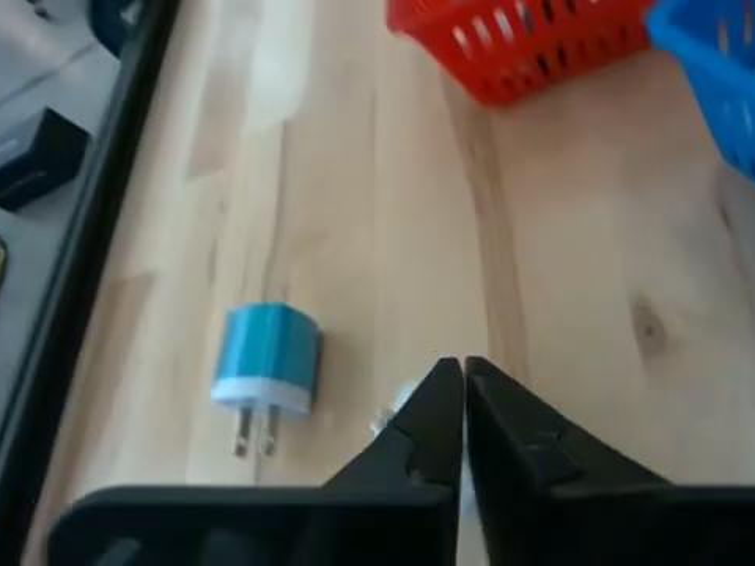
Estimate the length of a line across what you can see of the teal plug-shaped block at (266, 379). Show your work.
Actual size ≈ 3.3 cm
Endpoints: (216, 374), (313, 385)
Size in pixels = √((313 - 216)² + (385 - 374)²) = 98 px
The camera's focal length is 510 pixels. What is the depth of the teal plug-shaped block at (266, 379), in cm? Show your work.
Distance from the camera = focal length × actual size / size in pixels = 510 × 3.3 / 98 = 17.2 cm
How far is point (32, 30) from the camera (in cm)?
335.4
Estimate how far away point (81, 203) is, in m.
0.305
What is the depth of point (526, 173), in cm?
18.6
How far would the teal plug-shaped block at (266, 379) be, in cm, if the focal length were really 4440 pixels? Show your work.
Distance from the camera = focal length × actual size / size in pixels = 4440 × 3.3 / 98 = 149.5 cm
